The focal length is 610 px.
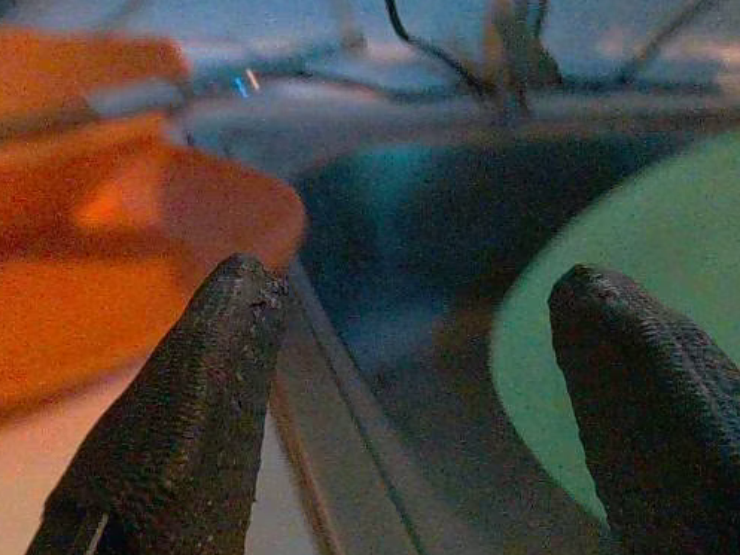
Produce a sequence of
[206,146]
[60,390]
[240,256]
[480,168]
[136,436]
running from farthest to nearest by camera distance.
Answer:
[480,168]
[206,146]
[60,390]
[240,256]
[136,436]

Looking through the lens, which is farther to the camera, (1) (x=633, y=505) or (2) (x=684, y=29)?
(2) (x=684, y=29)

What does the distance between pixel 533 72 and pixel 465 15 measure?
0.243ft

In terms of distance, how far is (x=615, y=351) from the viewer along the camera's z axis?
3.22 inches

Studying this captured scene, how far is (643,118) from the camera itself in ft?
1.642

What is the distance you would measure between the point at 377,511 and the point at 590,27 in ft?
1.591

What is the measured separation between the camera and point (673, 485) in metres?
0.069

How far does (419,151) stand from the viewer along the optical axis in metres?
0.406

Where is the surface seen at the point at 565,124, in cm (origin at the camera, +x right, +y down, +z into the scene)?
(15.1, -11.8, 46.4)

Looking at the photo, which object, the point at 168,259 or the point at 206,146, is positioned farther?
the point at 206,146

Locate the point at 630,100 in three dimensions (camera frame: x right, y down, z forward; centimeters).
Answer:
(23.2, -15.8, 53.4)

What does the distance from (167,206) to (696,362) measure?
0.244 metres

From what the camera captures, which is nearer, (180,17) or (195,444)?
(195,444)

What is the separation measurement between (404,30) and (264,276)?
1.303 feet

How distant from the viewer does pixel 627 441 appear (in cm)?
7.9

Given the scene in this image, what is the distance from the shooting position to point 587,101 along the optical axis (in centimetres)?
51.5

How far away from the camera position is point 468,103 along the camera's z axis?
0.469m

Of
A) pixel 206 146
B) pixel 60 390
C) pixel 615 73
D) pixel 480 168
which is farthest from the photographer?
pixel 615 73

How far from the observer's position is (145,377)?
0.071m

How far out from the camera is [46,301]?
21.3cm

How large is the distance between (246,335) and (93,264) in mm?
180

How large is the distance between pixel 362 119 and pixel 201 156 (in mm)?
146

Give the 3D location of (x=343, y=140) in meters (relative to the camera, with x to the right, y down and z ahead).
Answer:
(-0.017, -0.087, 0.385)
